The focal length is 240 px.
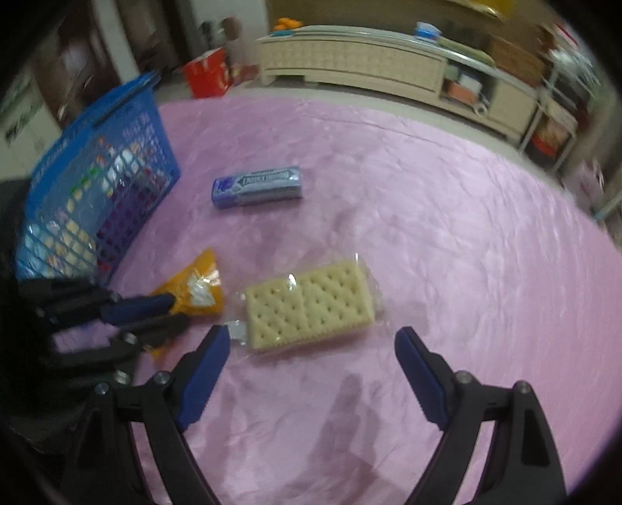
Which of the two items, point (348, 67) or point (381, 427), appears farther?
point (348, 67)

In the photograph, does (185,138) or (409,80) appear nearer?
(185,138)

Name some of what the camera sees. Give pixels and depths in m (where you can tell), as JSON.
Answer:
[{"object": "basket", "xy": [97, 166]}, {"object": "pink cloth", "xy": [448, 232], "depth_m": 0.178}, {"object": "cream sideboard", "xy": [358, 62], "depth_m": 0.966}, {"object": "red bag", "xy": [207, 75], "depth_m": 1.026}, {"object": "clear-wrapped cracker pack", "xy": [308, 307]}]

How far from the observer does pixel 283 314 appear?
0.14 m

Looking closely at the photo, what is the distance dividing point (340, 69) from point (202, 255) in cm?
146.0

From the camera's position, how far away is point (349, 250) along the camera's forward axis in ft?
0.58

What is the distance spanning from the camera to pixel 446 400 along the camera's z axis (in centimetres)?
6.0

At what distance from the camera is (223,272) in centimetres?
17.6

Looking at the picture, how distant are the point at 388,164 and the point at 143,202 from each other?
0.25 meters

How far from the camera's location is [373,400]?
0.13m

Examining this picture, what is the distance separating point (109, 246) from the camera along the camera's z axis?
0.16 metres

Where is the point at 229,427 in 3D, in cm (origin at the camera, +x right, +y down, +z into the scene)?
(-5.4, 10.8, 12.4)

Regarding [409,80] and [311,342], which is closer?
[311,342]

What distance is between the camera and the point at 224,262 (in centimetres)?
17.9

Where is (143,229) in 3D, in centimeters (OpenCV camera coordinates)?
(-17.9, -3.7, 20.5)

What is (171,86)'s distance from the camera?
5.698 ft

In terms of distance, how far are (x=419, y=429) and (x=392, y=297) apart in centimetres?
9.6

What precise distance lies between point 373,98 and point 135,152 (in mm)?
1363
